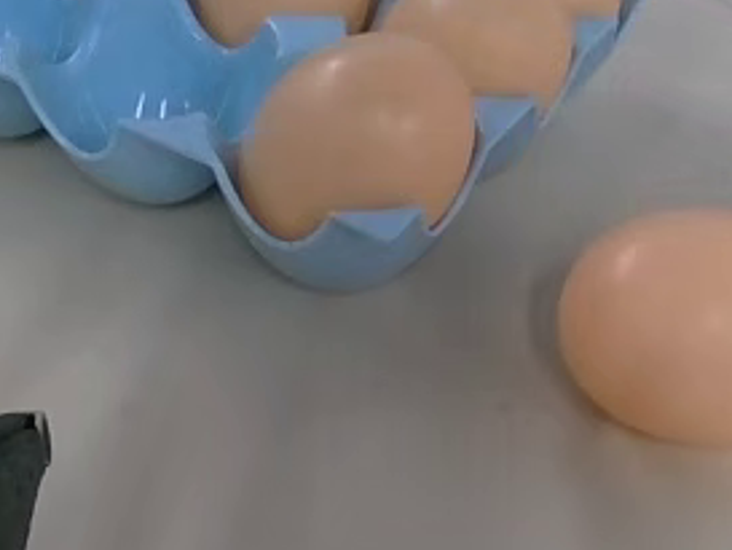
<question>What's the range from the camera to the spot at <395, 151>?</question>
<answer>192mm.</answer>
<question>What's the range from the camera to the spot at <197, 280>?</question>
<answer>233mm.</answer>
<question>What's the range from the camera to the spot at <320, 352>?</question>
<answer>215mm.</answer>
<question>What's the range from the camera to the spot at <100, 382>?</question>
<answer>207mm.</answer>
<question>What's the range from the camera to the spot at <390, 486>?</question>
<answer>187mm.</answer>
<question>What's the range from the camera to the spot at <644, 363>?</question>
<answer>177mm.</answer>
